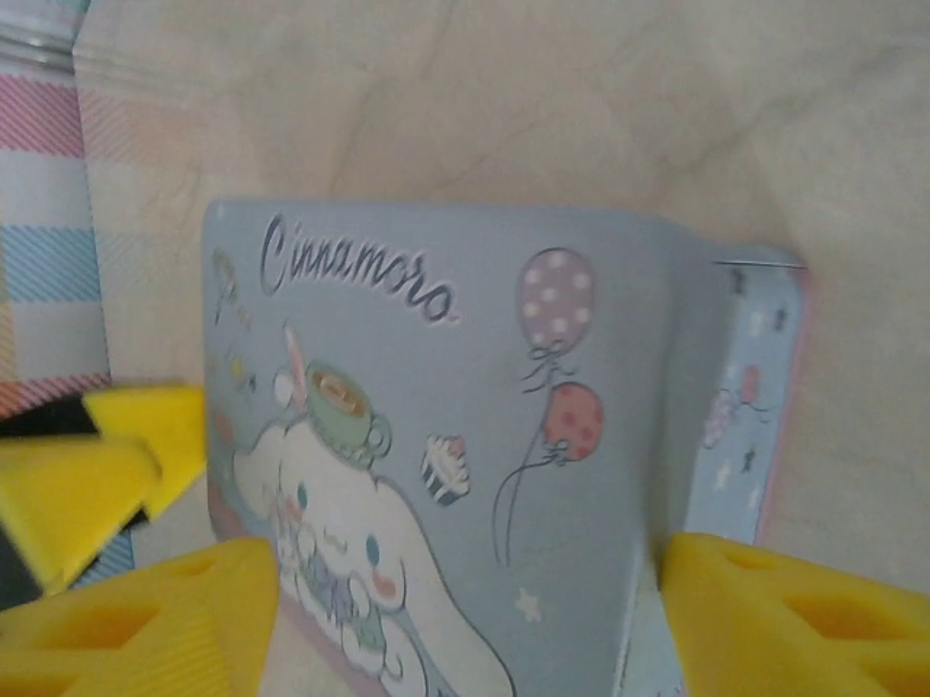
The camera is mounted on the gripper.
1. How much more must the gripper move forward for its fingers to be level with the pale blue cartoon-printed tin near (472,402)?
0.026 m in the pointing direction.
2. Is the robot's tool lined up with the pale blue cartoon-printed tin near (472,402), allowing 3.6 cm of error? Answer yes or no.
yes
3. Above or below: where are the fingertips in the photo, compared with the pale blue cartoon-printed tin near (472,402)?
The fingertips appear below the pale blue cartoon-printed tin near (472,402) in the photo.
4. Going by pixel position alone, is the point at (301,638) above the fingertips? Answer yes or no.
No.
